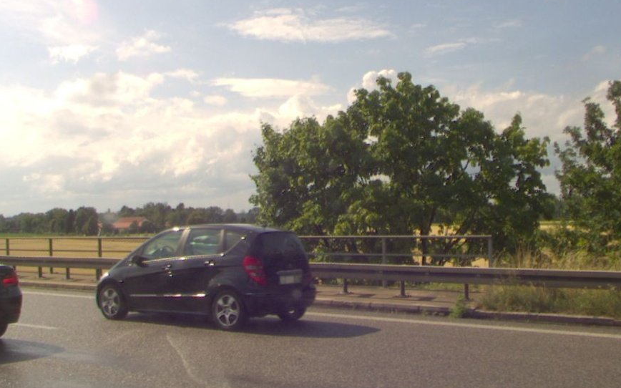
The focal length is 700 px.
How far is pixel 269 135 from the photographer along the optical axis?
2485 cm

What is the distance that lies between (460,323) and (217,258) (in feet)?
13.2

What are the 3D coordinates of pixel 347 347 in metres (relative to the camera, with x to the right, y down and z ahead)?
(0.46, 1.86, 8.80)

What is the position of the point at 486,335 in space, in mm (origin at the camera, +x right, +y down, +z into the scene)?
(2488, 1930, 10034)

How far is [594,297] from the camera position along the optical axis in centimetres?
1181

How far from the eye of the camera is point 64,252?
21.5 metres

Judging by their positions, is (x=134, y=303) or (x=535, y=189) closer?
(x=134, y=303)

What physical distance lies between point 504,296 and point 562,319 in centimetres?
114

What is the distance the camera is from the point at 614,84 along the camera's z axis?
19083 mm

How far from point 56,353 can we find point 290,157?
15.1 metres

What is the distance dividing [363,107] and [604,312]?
12632 mm

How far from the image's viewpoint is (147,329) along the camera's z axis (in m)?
10.5

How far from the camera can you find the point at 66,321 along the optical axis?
37.2ft

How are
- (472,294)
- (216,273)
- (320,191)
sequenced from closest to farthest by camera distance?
(216,273), (472,294), (320,191)

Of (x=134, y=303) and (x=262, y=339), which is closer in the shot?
(x=262, y=339)

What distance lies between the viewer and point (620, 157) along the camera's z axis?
56.2ft

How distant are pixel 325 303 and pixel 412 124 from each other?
1323 centimetres

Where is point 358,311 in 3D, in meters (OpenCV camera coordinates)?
(0.89, 2.11, 13.09)

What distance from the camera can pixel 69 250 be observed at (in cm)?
2145

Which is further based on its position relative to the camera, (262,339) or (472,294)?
(472,294)

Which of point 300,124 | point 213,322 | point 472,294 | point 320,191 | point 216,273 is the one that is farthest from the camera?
point 300,124

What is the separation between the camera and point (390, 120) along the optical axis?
22475 mm

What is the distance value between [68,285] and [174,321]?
27.5 ft
